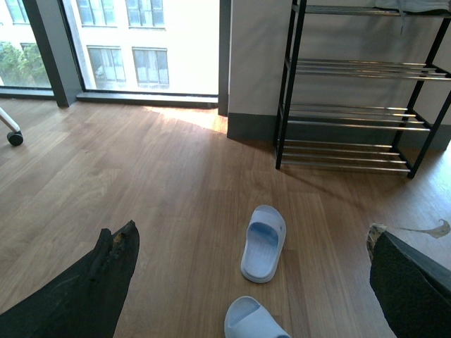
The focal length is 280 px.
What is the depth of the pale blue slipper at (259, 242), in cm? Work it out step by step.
Actual span ≈ 9.3 cm
Opposite edges: (246, 239), (281, 249)
Span in pixels = √((281 - 246)² + (249 - 239)²) = 36 px
Depth = focal length × actual span / span in pixels = 280 × 9.3 / 36 = 72.3 cm
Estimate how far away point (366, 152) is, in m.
1.153
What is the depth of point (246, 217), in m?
0.821
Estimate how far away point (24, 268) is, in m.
0.668
